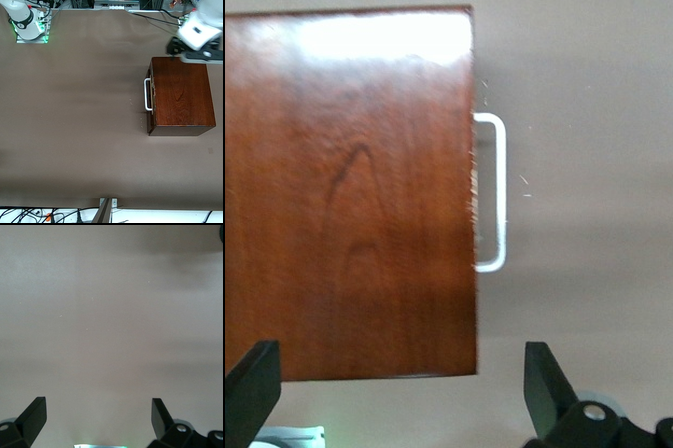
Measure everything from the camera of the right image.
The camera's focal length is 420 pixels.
How much left-right adjustment before the fingers are lined up with the handle at (501,192), in millimetres?
Answer:
right by 110 mm
What's the remaining forward stroke to the handle at (501,192), in millimetres?
Answer:
approximately 426 mm
